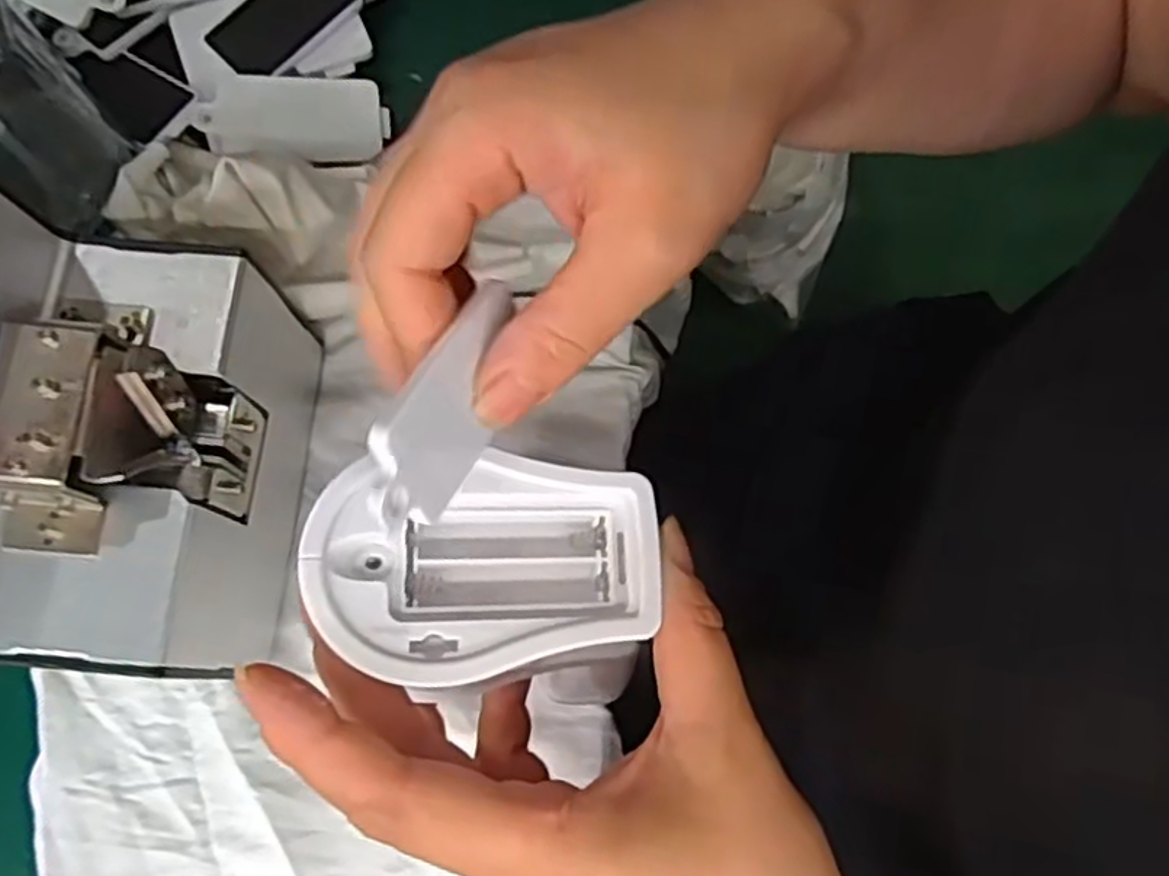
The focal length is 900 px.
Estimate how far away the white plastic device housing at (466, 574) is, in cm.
23.5
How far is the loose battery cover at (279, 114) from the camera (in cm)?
35.5
